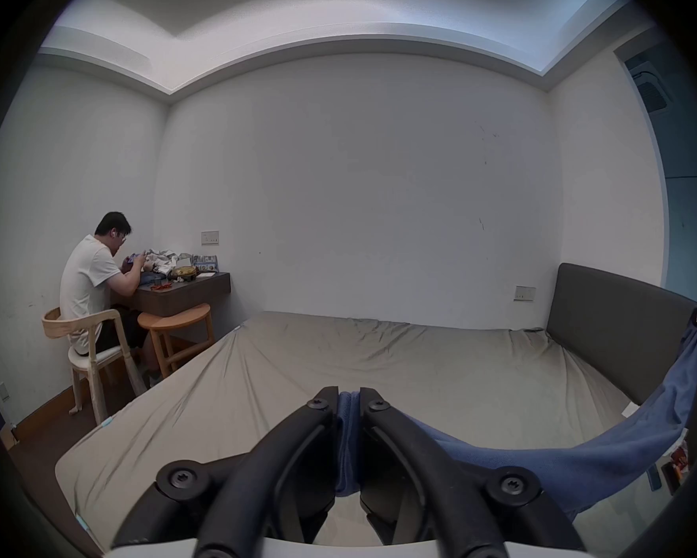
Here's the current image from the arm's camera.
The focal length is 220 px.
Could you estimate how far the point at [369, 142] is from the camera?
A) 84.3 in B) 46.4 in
B
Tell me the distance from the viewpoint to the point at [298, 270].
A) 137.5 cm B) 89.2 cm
A
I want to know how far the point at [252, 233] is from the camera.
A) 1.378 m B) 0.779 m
A
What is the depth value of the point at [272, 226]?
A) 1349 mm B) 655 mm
A
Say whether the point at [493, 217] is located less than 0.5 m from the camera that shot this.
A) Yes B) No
B
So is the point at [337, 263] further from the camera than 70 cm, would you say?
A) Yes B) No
A
